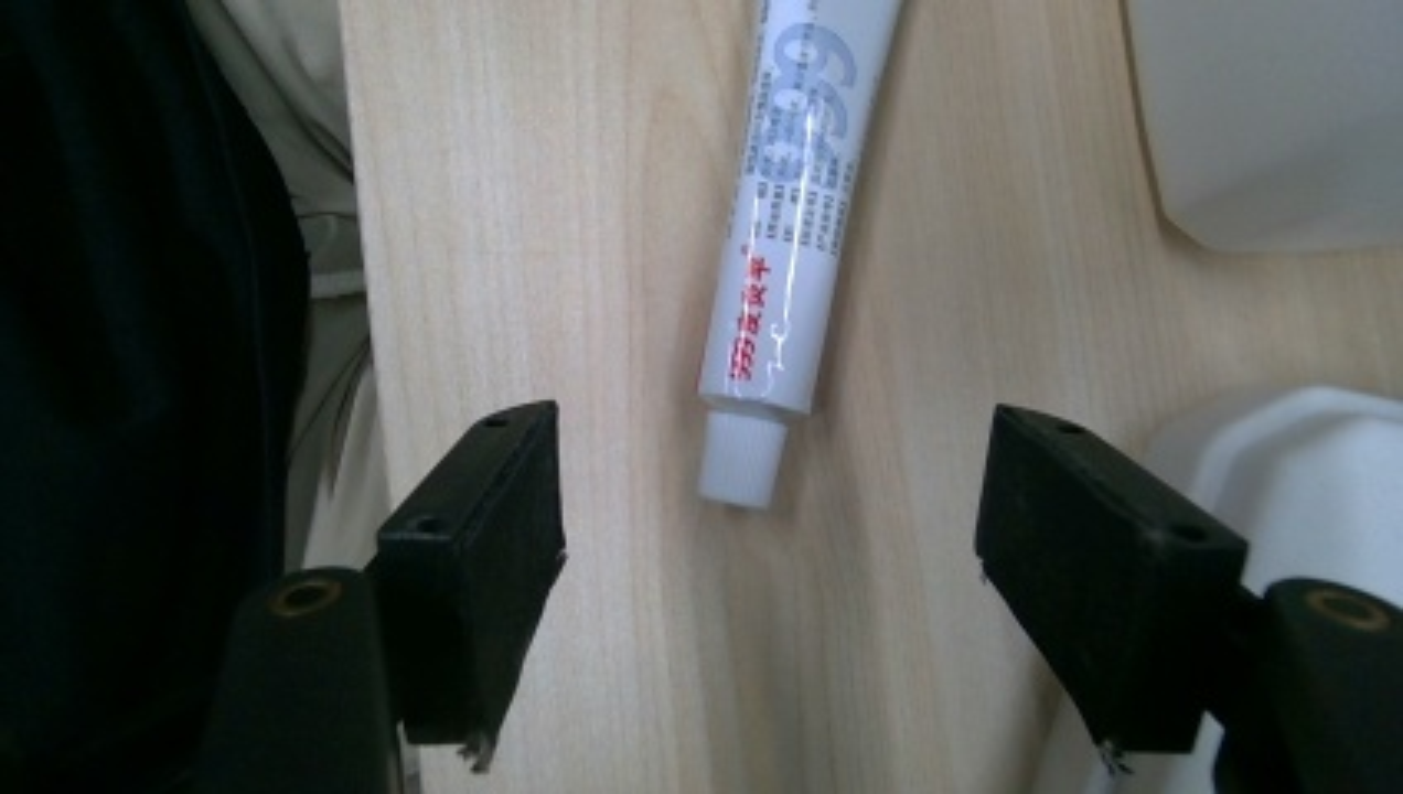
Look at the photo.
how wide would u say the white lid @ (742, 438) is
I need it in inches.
0.5 inches
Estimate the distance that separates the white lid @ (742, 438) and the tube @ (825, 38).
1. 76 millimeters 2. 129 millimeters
1
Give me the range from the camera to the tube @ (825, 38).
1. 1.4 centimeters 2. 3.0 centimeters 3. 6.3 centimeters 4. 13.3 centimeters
4
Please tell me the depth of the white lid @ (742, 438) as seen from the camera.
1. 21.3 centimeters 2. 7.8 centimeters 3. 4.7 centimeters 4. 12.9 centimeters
4
